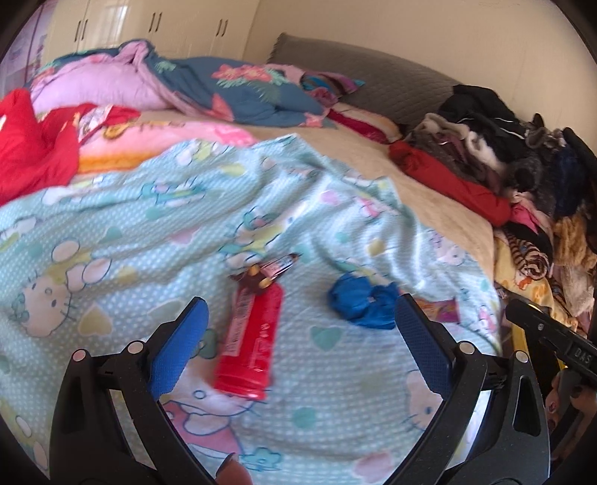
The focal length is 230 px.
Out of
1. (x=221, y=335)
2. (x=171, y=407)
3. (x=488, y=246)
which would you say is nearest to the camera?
(x=171, y=407)

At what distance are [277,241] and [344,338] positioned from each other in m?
0.111

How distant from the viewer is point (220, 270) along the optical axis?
185 mm

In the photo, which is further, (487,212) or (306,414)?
(487,212)

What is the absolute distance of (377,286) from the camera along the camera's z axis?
21.4 cm

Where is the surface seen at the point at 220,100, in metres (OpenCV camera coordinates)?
(-0.247, -0.448, 0.599)

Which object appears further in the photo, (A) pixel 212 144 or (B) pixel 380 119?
(B) pixel 380 119

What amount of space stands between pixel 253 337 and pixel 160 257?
0.118 metres

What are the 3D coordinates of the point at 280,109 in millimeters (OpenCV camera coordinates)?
(-65, -478, 730)

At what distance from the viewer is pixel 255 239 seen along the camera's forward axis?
0.211m

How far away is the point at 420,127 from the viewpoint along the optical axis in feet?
2.508

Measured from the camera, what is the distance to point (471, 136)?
0.673 metres

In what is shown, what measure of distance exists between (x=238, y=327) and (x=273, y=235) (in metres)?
0.101

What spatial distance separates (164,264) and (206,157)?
0.636 feet

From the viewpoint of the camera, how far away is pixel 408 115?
1.164 m

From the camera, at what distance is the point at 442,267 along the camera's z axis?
288 mm

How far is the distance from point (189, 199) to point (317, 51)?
189.1 cm

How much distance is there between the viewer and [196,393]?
0.377ft

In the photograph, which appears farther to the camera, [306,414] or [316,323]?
[316,323]

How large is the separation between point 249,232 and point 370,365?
17.0 centimetres

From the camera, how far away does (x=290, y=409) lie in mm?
125

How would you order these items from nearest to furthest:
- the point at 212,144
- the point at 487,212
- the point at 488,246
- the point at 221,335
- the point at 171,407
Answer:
the point at 171,407, the point at 221,335, the point at 212,144, the point at 488,246, the point at 487,212

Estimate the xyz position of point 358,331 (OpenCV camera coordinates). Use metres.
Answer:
(0.053, 0.079, 0.189)
